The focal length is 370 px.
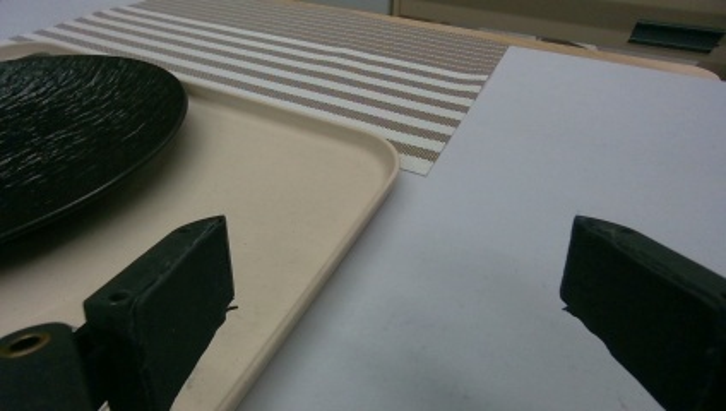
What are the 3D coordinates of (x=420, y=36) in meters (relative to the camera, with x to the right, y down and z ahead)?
(0.061, -0.176, 0.384)

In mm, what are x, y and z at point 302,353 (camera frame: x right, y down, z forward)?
(-22, 54, 136)

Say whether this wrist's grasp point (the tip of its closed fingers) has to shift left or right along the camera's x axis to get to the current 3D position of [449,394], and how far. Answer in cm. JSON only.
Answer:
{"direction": "right", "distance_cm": 2.1}

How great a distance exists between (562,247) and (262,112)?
0.650 feet

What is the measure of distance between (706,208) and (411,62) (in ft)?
0.770

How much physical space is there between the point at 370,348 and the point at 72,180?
0.555ft

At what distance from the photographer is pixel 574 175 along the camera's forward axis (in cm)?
21.7

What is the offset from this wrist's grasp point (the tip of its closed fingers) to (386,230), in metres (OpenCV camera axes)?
(0.003, 0.004, 0.070)

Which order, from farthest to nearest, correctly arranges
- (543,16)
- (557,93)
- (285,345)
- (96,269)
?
(543,16) > (557,93) > (96,269) > (285,345)

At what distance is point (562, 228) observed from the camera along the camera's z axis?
185 millimetres

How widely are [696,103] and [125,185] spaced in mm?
402

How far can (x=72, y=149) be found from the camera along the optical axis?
210 millimetres

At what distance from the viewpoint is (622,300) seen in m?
0.075

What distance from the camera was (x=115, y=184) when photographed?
0.561 feet

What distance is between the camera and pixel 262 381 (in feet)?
0.421

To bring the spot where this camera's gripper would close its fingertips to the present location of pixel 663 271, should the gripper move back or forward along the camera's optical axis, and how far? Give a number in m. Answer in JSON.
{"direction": "back", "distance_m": 0.046}

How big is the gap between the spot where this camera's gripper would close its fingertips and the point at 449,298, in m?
0.059

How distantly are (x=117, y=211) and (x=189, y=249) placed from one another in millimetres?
141

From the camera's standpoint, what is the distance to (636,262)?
0.071 meters

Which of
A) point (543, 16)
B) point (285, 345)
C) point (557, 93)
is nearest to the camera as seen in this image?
point (285, 345)

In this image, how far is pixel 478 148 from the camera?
23.6 centimetres

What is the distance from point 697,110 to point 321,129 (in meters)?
0.281

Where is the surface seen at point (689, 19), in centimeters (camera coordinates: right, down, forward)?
(93.1, -53.0, 105.1)

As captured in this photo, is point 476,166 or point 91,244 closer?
point 91,244

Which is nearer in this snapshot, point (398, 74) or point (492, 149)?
point (492, 149)

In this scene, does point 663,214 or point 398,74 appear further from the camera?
point 398,74

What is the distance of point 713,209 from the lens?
19.8 centimetres
